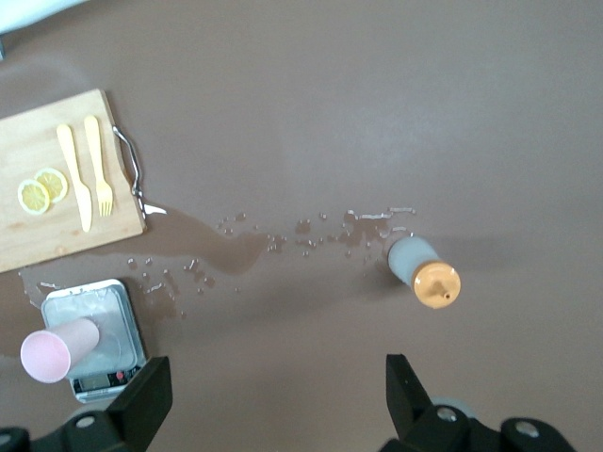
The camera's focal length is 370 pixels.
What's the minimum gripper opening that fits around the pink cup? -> 6.4 centimeters
